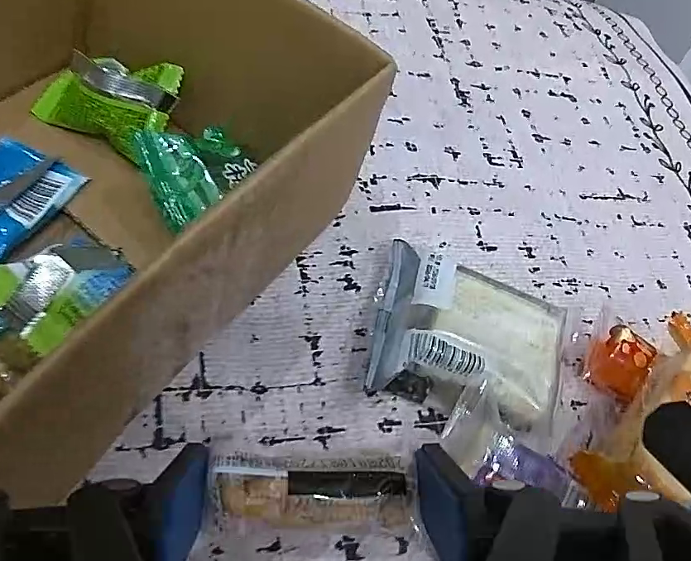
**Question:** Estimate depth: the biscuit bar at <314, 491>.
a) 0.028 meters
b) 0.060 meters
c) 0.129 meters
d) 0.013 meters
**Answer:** c) 0.129 meters

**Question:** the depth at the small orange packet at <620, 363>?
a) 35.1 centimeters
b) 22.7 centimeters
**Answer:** b) 22.7 centimeters

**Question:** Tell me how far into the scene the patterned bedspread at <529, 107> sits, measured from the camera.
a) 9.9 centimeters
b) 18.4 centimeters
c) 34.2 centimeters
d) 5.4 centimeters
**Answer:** c) 34.2 centimeters

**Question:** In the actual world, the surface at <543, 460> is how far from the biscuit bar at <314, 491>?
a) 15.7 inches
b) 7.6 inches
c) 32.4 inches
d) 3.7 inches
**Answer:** d) 3.7 inches

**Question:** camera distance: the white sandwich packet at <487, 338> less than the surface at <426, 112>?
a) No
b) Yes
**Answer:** b) Yes

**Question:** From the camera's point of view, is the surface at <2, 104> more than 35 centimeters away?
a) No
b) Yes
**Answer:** a) No

